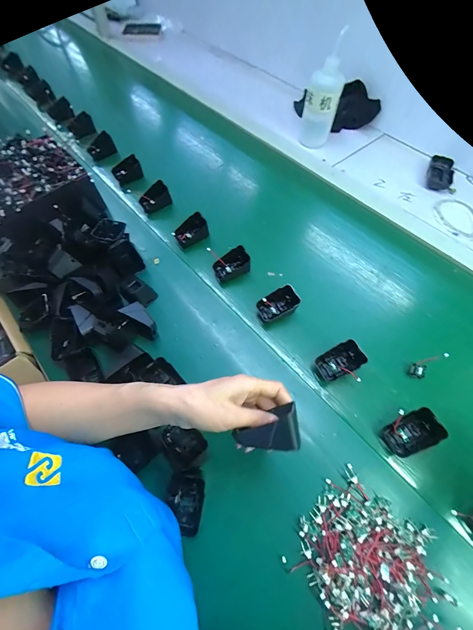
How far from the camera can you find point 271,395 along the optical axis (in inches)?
11.84

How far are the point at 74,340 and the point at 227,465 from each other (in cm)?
30.1

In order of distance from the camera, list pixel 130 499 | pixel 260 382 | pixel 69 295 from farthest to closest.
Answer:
pixel 69 295 > pixel 260 382 > pixel 130 499

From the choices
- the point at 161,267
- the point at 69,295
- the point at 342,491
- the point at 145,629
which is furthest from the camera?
the point at 161,267

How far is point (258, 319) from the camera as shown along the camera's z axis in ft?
1.592

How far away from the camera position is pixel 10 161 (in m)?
0.535

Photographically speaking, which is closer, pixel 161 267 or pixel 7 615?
pixel 7 615

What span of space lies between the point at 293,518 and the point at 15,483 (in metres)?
0.298

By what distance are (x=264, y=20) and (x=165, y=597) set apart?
1574 mm

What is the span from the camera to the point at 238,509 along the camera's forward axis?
1.135 feet

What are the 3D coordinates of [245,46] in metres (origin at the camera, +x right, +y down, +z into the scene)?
(0.035, -1.074, 1.087)

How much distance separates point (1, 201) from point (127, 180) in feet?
0.827

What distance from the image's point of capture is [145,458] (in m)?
0.370

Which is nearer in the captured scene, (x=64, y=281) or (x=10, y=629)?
(x=10, y=629)

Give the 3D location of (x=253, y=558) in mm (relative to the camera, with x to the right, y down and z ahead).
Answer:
(20, 285, 319)

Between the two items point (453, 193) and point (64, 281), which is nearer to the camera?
point (64, 281)

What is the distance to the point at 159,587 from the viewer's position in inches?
8.00

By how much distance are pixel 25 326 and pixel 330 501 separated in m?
0.547

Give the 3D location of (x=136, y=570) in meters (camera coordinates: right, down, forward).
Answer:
(-0.072, 0.184, 0.197)

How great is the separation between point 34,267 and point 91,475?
1.395ft

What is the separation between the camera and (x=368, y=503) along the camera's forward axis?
333 mm

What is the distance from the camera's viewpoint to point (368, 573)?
0.297m

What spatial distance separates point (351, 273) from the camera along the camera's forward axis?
0.527 m
